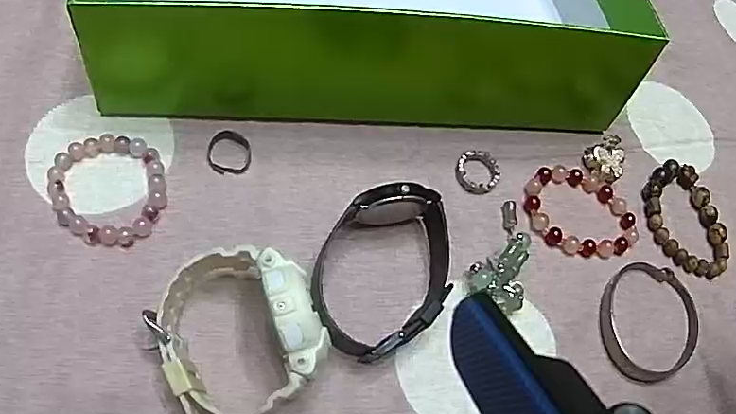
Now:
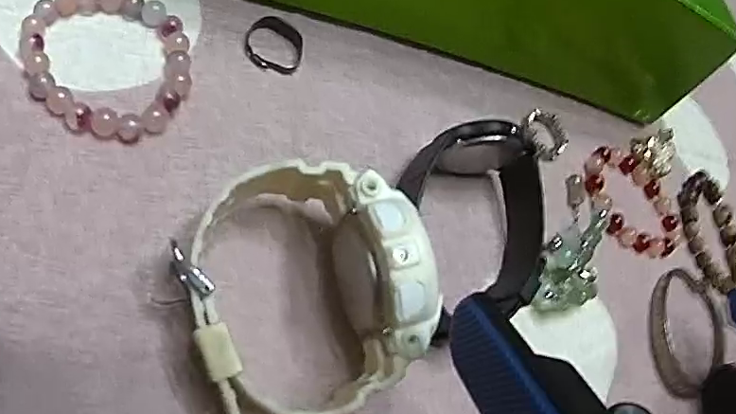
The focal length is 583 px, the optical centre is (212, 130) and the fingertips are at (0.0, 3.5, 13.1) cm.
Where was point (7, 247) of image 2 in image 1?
[54, 326]
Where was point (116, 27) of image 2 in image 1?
[114, 163]
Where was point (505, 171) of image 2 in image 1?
[425, 216]
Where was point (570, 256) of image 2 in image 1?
[488, 278]
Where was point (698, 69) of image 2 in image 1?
[636, 77]
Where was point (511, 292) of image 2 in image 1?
[418, 317]
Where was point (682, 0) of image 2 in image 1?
[603, 29]
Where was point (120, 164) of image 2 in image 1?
[122, 262]
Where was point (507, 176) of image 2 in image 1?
[427, 220]
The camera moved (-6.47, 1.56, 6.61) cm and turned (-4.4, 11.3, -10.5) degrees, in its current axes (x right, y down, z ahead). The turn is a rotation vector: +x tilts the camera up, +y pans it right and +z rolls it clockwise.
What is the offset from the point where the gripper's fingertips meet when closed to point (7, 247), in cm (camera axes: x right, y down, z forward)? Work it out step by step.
In image 1: (54, 326)
Lens distortion: significant, but it mostly cancels in the depth
Without the rotation = (54, 326) rotated by (4.4, -11.3, 10.5) degrees = (-105, 247)
Disparity in x = -105 − 7 = -112 px
Pixels from centre = -105 − 212 = -317 px
Depth = (focal length × move right − pixels from centre × move ahead) / disparity = (583 × (-6.47) − (-317) × 6.61) / (-112) = (-3772.01 − (-2095.37)) / (-112) = -1676.64 / (-112) = 15.0 cm
Right of the camera ≈ -5.6 cm
Down from the camera ≈ 3.2 cm
From the fingertips = (right, down, depth) − fingertips = (-5.6, 3.2, 15.0) − (0.0, 3.5, 13.1) = (-5.6, -0.3, 1.9) cm
If I closed now, would that point be between the fingertips? no
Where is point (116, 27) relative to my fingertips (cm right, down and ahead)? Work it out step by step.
In image 1: (114, 163)
Lens distortion: small
Without the rotation = (114, 163) rotated by (4.4, -11.3, 10.5) degrees = (-10, 89)
Disparity in x = -10 − 116 = -126 px
Pixels from centre = -10 − 212 = -222 px
Depth = (focal length × move right − pixels from centre × move ahead) / disparity = (583 × (-6.47) − (-222) × 6.61) / (-126) = (-3772.01 − (-1467.42)) / (-126) = -2304.59 / (-126) = 18.3 cm
Right of the camera = (x − centre x) × depth / focal length = (116 − 212) × 18.3 / 583 = -3.0 cm
Down from the camera = (y − centre y) × depth / focal length = (27 − 130) × 18.3 / 583 = -3.2 cm
From the fingertips = (right, down, depth) − fingertips = (-3.0, -3.2, 18.3) − (0.0, 3.5, 13.1) = (-3.0, -6.7, 5.2) cm
If I closed now, would that point be between the fingertips? no
